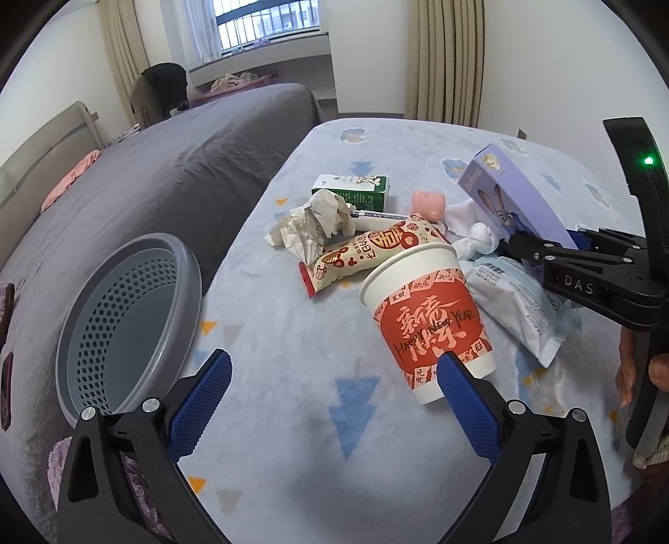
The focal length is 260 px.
[INFO] camera range to the paper cup at pixel (427, 318) (inches): 5
[INFO] point (459, 124)/point (252, 438) closer to camera: point (252, 438)
[INFO] depth of point (315, 281) (inches): 8
[INFO] point (119, 326) distance from lens (inches): 12
[INFO] closest between point (292, 72) and point (533, 286): point (533, 286)
[INFO] point (426, 465) depth value (inches): 5
